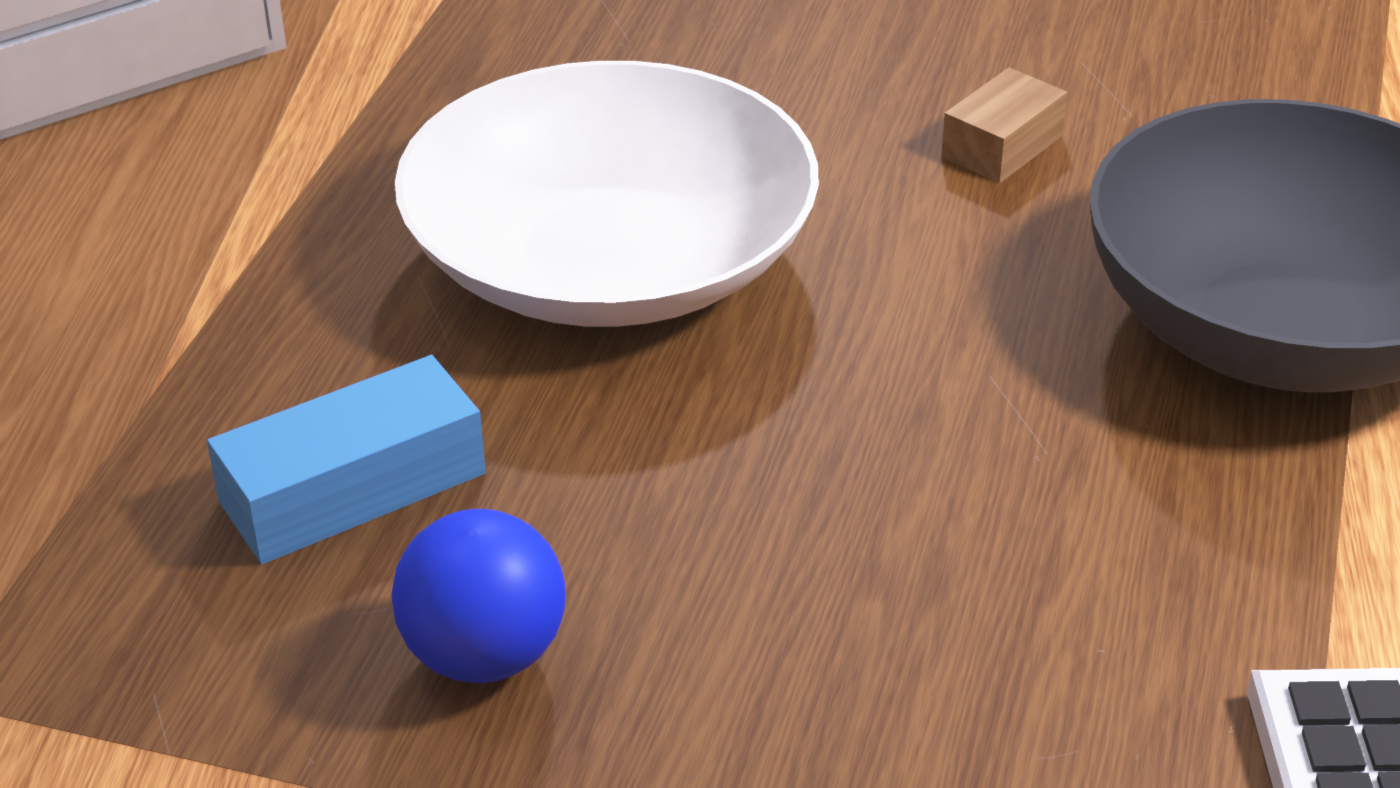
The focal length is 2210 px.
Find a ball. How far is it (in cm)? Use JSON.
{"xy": [478, 596], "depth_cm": 69.7}
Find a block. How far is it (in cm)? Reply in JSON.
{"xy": [1003, 124], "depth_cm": 94.6}
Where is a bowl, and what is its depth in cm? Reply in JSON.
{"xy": [1260, 239], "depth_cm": 91.0}
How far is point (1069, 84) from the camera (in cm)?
101.3
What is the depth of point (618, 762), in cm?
70.7
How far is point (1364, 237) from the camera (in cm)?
90.1
